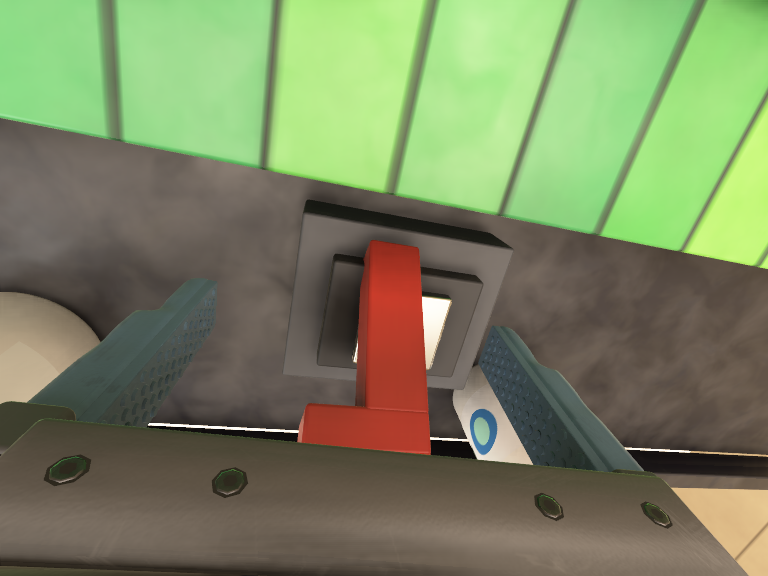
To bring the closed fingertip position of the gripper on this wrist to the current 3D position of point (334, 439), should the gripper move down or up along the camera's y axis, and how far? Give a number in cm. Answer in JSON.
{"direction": "down", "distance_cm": 4.3}

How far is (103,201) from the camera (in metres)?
0.218

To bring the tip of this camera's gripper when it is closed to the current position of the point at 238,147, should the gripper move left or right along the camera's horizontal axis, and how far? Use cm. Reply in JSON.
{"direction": "left", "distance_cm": 4.3}

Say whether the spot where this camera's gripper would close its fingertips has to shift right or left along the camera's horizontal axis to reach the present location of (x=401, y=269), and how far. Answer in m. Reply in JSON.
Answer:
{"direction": "right", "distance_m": 0.019}

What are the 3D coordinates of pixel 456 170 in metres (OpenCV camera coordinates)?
(0.030, -0.048, 0.151)

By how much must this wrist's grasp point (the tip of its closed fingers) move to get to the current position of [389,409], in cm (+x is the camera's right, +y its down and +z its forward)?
(1.3, 3.5, 0.1)

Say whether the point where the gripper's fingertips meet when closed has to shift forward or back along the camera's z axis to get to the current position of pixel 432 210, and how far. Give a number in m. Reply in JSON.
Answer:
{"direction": "forward", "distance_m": 0.097}

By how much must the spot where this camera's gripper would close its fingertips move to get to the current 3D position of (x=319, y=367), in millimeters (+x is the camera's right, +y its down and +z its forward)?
(-32, 37, 91)

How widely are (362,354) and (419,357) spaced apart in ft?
0.088

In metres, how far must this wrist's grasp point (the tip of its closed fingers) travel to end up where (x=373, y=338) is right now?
0.018

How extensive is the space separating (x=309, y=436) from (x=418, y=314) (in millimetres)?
74

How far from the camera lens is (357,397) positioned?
0.170 metres

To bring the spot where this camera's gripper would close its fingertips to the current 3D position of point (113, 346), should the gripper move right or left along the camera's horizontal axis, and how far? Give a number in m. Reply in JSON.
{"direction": "left", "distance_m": 0.057}

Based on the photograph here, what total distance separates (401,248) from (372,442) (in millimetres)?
99

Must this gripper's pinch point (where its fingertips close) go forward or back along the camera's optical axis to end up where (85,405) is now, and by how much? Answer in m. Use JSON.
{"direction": "back", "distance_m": 0.078}

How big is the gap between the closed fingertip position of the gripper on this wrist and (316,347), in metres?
0.093

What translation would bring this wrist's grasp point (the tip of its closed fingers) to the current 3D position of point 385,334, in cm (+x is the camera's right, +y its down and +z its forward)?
(1.1, 0.6, 1.8)

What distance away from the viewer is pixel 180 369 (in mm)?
114

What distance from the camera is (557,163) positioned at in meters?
0.155

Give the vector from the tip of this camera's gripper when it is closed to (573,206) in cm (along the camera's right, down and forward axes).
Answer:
(9.5, -5.2, 1.3)
